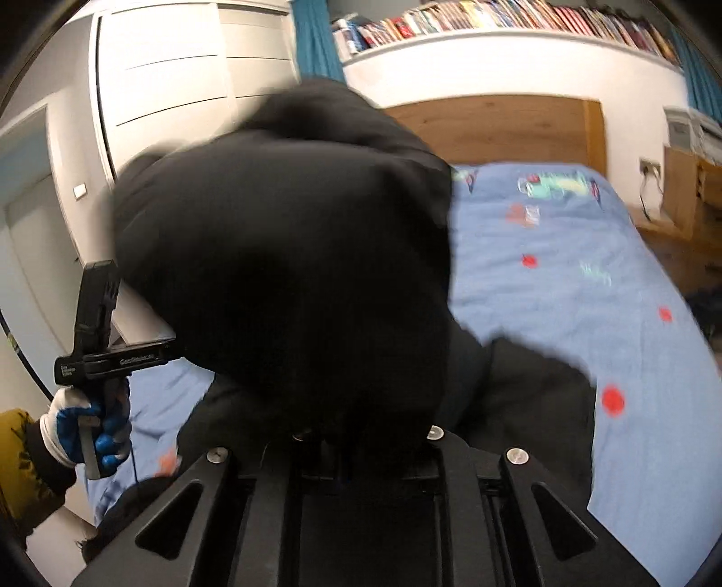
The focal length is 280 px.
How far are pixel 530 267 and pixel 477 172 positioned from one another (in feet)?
2.247

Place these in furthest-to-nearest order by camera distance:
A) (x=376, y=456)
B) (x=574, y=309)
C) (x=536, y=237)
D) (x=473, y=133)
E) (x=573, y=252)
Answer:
(x=473, y=133) > (x=536, y=237) > (x=573, y=252) > (x=574, y=309) > (x=376, y=456)

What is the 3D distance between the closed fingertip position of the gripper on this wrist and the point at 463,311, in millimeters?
396

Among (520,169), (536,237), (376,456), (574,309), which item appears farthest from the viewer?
(520,169)

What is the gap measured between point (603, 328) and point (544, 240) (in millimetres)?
366

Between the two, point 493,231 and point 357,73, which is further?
point 357,73

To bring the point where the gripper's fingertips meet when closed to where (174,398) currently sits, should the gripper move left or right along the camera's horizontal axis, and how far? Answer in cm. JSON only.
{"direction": "left", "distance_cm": 38.2}

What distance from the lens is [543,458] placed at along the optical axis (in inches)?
6.20

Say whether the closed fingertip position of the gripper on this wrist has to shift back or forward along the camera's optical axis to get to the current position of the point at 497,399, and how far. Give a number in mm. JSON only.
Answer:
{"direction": "forward", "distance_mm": 83}

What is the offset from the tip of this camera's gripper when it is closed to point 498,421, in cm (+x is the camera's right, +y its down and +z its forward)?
(10.7, 5.8, 6.6)

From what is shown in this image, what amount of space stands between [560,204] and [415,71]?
3.603 ft

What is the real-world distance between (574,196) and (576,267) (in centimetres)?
52.5

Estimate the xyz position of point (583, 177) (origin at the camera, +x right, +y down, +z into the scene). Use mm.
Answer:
(920, -549, 812)

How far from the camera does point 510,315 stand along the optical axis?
1.429 feet

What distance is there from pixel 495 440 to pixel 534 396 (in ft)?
0.185

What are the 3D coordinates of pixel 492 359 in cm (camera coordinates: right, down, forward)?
(12.1, 5.0, 24.4)

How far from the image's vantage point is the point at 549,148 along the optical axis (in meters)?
1.025

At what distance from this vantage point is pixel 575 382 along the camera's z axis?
20.4 centimetres

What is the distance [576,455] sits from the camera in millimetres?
148

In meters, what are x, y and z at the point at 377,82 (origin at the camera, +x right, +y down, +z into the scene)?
(0.067, -1.340, 1.265)

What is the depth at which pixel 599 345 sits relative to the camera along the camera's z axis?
0.324 metres

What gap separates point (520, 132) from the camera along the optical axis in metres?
1.060

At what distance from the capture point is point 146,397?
43.0cm

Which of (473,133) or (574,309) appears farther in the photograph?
(473,133)

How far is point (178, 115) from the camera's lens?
807 mm

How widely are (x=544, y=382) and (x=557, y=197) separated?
93.9 centimetres

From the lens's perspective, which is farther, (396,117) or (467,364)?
(396,117)
